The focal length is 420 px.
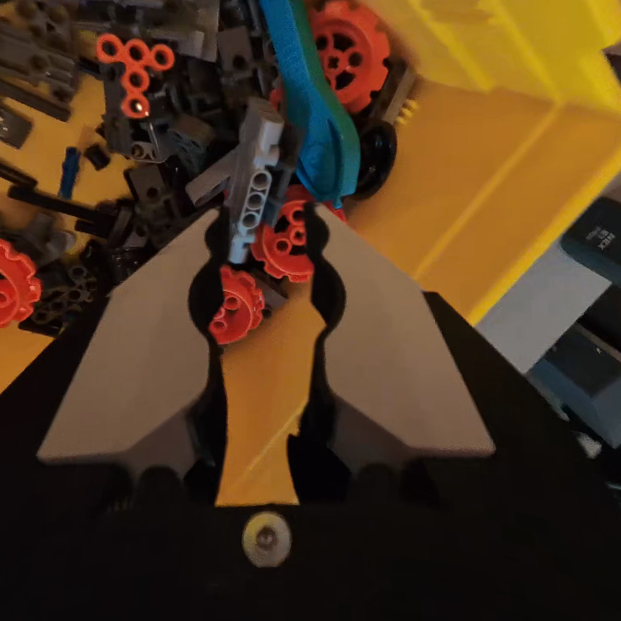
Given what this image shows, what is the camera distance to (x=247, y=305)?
0.572 ft

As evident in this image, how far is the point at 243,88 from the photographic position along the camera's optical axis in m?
0.141

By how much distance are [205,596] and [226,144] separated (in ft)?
0.472

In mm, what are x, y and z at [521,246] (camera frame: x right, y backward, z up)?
(62, -132, 21)

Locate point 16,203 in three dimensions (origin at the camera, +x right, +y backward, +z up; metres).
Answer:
(-0.116, -0.148, 0.043)

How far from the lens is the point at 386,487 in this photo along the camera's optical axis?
64 mm

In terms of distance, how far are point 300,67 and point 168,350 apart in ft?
0.344

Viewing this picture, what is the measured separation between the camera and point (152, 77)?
127 mm

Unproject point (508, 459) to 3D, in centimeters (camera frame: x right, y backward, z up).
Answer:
(2.9, -7.0, -2.1)

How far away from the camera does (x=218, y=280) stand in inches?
4.08

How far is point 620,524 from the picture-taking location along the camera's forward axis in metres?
0.064

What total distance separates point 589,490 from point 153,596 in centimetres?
5.9

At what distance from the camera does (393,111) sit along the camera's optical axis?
16.6cm

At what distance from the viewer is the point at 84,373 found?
2.96 inches

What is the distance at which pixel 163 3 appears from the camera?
0.113 m

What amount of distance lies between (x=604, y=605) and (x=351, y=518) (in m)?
0.029
